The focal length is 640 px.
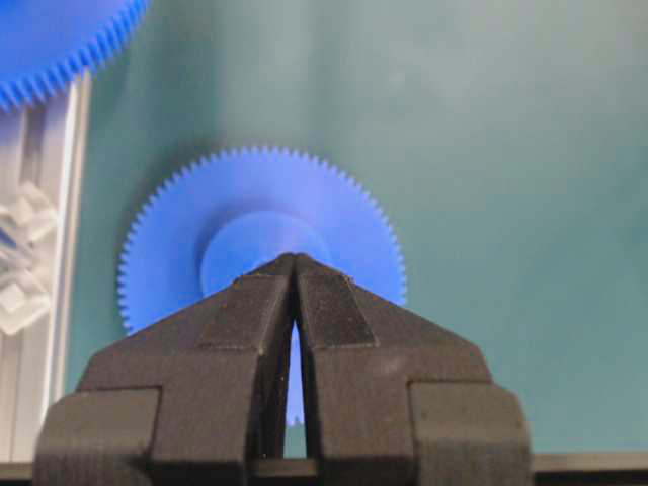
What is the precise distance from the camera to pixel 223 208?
0.287 metres

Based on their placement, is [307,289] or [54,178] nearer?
[307,289]

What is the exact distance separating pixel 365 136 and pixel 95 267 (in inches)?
5.64

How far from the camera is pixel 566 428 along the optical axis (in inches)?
11.68

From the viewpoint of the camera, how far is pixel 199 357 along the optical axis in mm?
95

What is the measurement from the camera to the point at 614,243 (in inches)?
12.85

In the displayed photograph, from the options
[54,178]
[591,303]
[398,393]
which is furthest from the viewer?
[591,303]

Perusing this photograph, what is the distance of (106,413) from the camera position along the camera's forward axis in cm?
8.0

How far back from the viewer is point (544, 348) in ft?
1.003

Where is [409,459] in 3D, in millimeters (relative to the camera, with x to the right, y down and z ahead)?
(11, 25, 74)

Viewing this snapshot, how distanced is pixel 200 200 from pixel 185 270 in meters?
0.033

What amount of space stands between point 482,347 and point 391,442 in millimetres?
237

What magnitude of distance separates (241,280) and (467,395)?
0.214 feet

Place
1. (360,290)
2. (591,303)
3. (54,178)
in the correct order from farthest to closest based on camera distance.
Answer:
(591,303) → (54,178) → (360,290)

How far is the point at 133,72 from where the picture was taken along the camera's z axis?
0.314 m

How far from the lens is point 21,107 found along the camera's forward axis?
269 mm

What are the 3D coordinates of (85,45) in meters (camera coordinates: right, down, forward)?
(-0.091, -0.078, 0.259)

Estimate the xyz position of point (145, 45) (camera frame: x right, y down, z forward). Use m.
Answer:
(-0.083, -0.096, 0.319)

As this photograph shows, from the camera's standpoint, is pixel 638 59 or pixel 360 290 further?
pixel 638 59

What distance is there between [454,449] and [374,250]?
0.221 m

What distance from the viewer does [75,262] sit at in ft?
0.925

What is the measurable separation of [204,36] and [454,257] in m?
0.166

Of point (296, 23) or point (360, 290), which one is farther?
point (296, 23)
